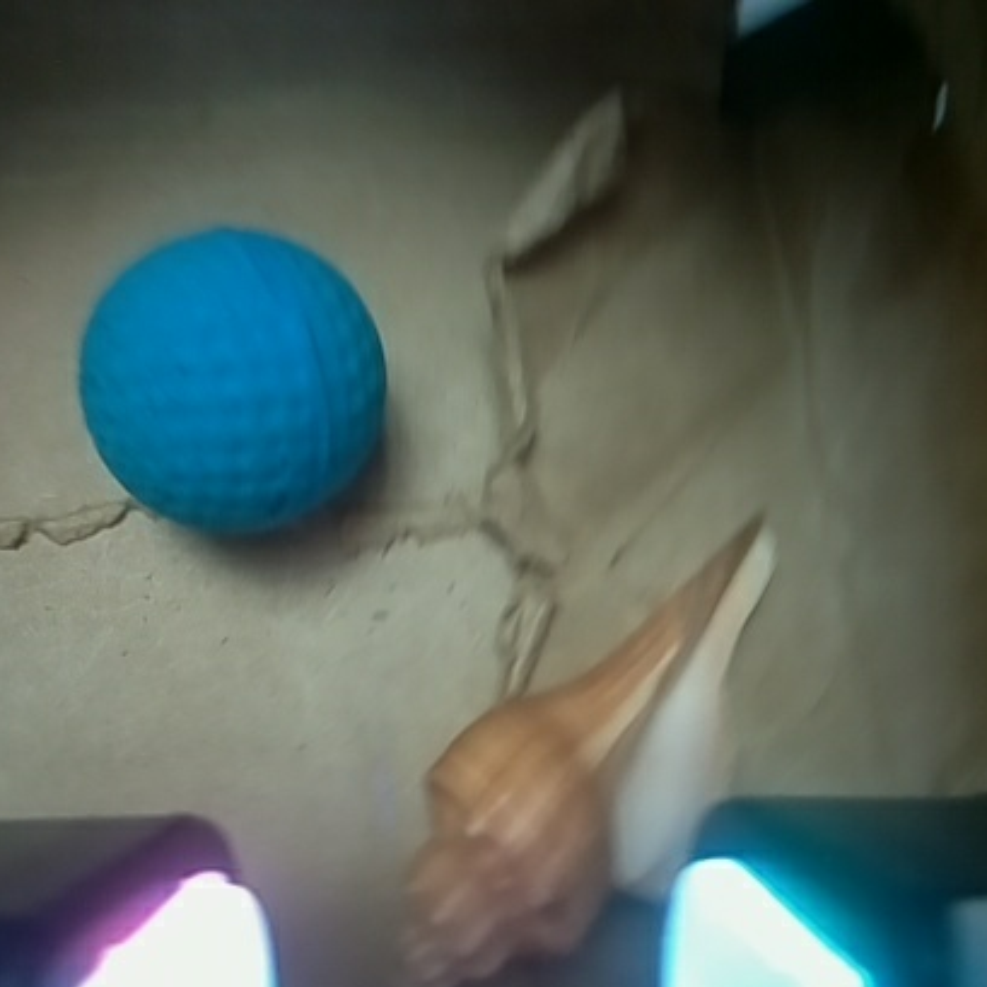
Input: Planning a pinch grasp on the blue ball at (235, 368): how wide is it, in cm? Number only.
Output: 3.9
Input: Find the distance between the blue ball at (235, 368) and the shell at (512, 867). [cm] Number only.
Output: 6.8
Input: The blue ball at (235, 368) — depth, in cm? Number only.
Output: 9.5
